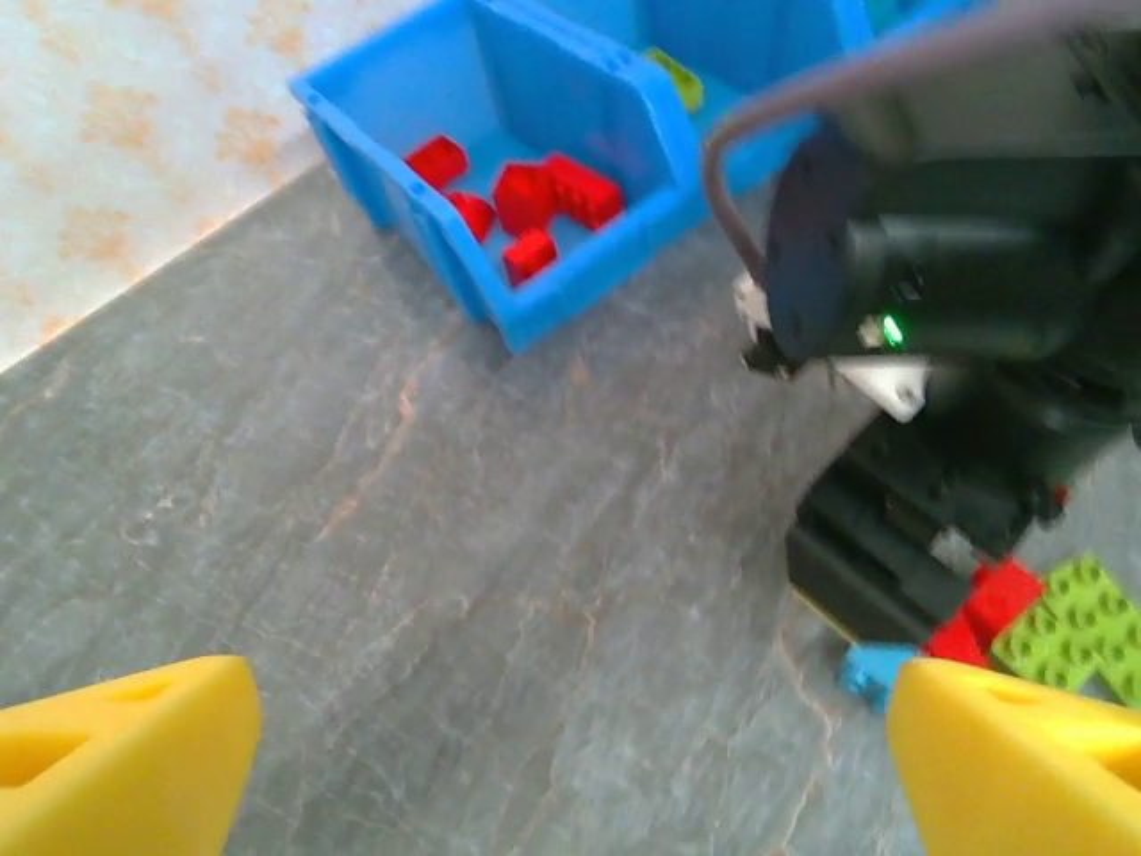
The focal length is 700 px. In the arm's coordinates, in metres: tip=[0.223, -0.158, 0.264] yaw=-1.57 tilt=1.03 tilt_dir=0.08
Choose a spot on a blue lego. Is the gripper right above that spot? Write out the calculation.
Blue lego: at (869, 669)
Where the gripper would land: (660, 819)
Offset right in the picture ≈ 0.093 m
Offset up in the picture ≈ 0.053 m
Picture right, in the arm's axes = (cos(yaw), sin(yaw)) = (cos(-1.57), sin(-1.57)) = (0.001, -1.000)
Picture up, in the arm's axes = (-sin(yaw), cos(yaw)) = (1.000, 0.001)
Move = offset right · picture right + offset up · picture up = 0.093 · (0.001, -1.000) + 0.053 · (1.000, 0.001) = (0.053, -0.093) m
New position = tip + move = (0.223, -0.158) + (0.053, -0.093) = (0.276, -0.251) m
Distance to move = √(0.053² + (-0.093)²) = 0.107 m
Lined up (within 0.02 m)? 0.107 ≥ 0.02, so no
